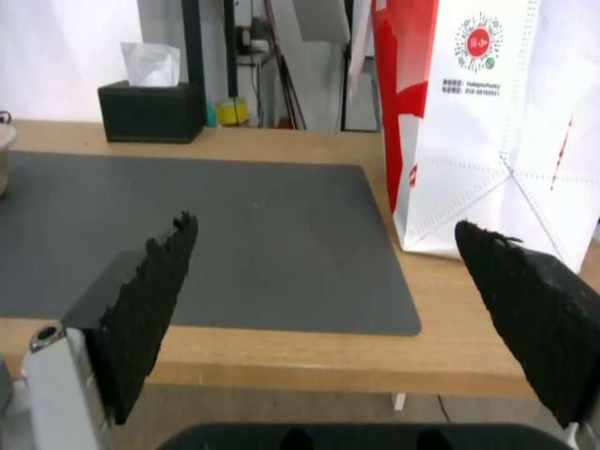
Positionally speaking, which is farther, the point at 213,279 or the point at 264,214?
the point at 264,214

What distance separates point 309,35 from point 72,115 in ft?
4.737

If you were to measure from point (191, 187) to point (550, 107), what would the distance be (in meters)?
0.505

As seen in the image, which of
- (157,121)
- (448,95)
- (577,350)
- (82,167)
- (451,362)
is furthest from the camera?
(157,121)

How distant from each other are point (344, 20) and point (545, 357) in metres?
1.770

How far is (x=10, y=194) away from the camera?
0.501 meters

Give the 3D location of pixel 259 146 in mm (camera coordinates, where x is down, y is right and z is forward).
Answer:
(-140, -98, 713)

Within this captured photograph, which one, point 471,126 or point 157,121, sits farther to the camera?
point 157,121

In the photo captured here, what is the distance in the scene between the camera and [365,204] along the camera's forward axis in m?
0.488

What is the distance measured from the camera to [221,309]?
1.034 ft

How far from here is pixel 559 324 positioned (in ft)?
0.253

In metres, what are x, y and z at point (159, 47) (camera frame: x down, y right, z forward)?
(-0.312, -0.330, 0.697)

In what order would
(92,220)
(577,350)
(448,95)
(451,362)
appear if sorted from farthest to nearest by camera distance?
(92,220) > (448,95) > (451,362) > (577,350)

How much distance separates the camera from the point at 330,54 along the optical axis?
280.2cm

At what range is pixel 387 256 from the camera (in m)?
0.383

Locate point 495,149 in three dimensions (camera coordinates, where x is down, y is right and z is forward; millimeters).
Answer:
(-62, 210, 322)

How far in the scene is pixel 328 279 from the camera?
0.351m

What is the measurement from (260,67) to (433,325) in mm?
1851

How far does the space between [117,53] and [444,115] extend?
83.7 cm

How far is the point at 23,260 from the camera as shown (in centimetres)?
37.3

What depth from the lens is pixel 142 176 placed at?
1.863 ft

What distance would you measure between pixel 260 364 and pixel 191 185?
0.350 metres

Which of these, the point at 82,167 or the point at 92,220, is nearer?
the point at 92,220
